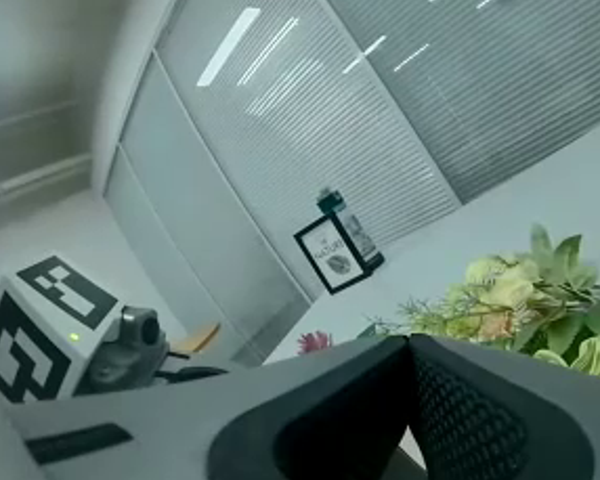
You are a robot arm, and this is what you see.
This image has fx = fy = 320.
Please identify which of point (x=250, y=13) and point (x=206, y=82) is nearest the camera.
point (x=250, y=13)
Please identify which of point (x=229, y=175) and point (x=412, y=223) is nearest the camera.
point (x=412, y=223)
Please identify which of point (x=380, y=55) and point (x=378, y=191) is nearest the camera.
point (x=380, y=55)
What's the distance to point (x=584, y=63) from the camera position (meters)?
0.59m
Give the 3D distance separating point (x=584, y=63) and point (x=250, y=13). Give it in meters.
1.41m
